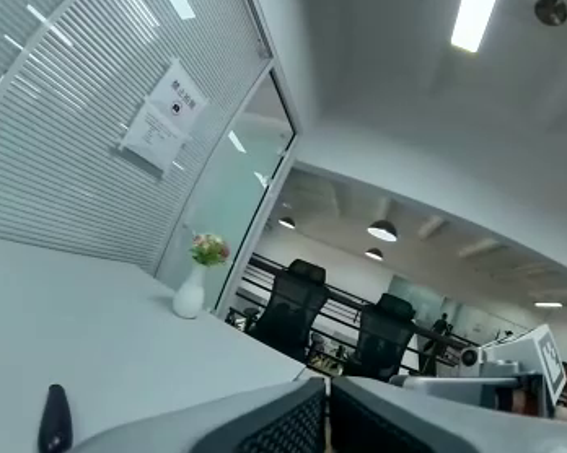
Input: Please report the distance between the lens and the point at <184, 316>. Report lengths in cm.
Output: Approximately 85 centimetres
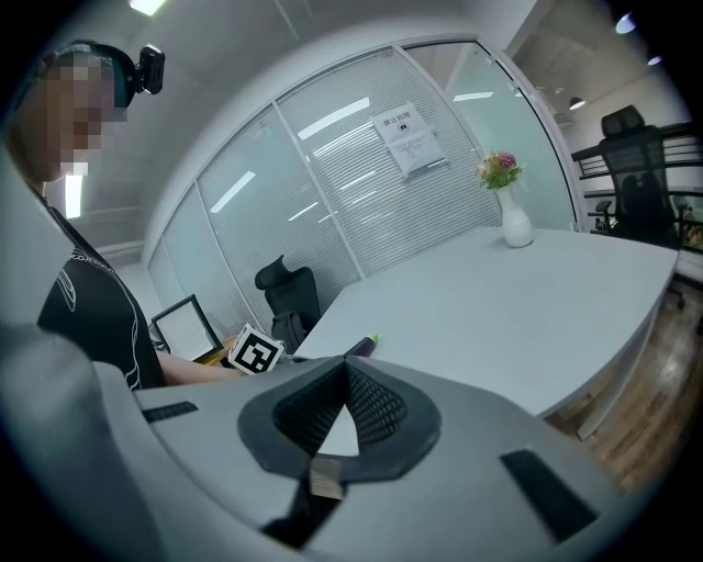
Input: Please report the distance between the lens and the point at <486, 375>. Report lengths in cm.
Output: Approximately 18 centimetres
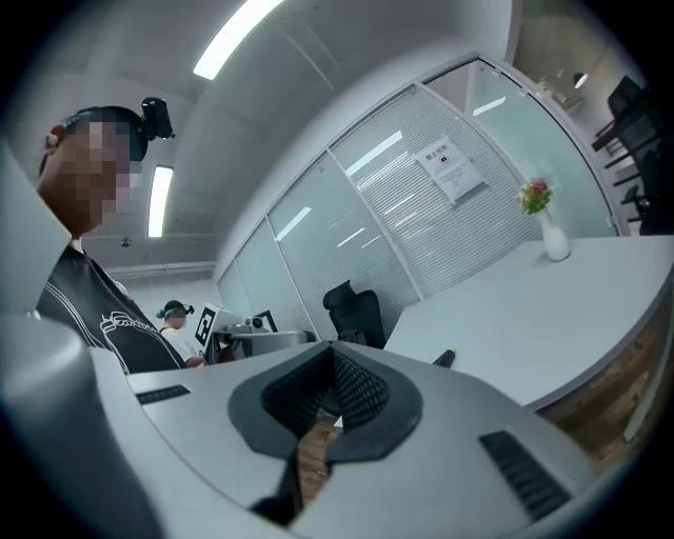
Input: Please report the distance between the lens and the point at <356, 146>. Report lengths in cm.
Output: Approximately 129 centimetres
